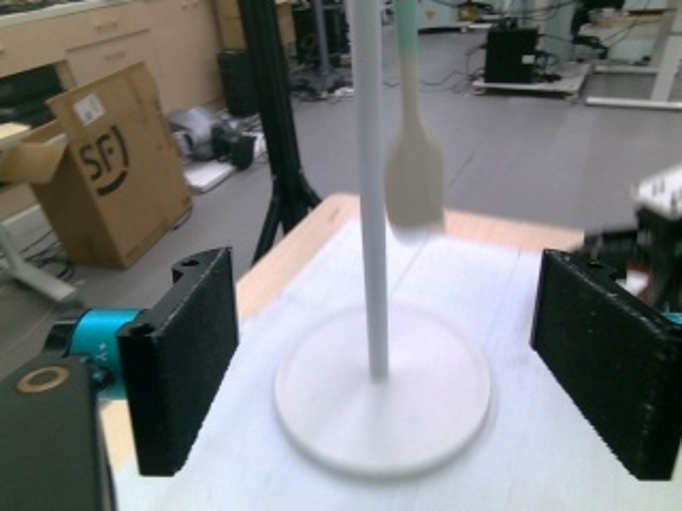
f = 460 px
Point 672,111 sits 251.5 centimeters from the camera.
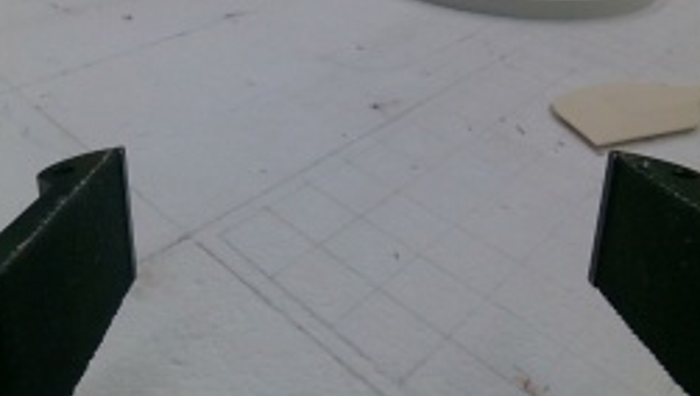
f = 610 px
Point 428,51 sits 30.5 centimeters from the camera.
